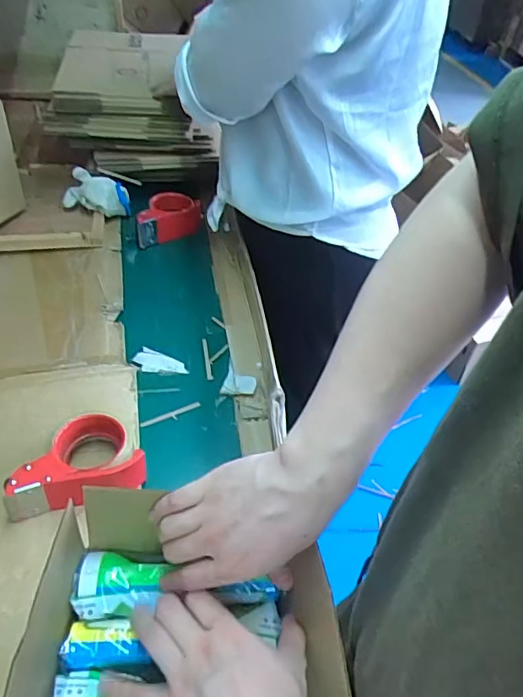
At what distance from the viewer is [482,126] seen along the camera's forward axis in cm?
26.9

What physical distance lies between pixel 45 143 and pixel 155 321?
755 millimetres

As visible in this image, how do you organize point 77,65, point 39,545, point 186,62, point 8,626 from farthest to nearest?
point 77,65
point 186,62
point 39,545
point 8,626

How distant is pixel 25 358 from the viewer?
758 mm

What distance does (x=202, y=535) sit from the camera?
1.242ft

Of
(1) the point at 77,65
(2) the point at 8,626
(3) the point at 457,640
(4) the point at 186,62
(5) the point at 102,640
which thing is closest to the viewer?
(3) the point at 457,640

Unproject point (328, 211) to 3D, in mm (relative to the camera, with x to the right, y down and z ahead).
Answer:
(99, -202, 767)

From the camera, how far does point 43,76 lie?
1387 mm

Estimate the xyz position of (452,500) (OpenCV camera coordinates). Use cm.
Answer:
(9.2, 7.3, 25.0)

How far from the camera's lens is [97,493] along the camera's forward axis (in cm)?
40.5

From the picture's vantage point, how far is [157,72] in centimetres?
118.7

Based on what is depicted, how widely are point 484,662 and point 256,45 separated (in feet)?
2.066

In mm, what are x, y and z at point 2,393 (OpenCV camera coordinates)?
(-340, 59, 685)

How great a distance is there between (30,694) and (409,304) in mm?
388

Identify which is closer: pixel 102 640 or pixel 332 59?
pixel 102 640

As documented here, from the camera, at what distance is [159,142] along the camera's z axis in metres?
1.023

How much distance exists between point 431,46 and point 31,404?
686 mm

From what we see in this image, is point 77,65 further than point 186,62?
Yes

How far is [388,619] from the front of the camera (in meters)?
0.280

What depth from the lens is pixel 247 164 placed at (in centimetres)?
77.5

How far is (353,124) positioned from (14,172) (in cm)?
69.7

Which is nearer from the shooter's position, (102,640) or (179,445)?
(102,640)

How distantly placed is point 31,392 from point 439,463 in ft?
1.930
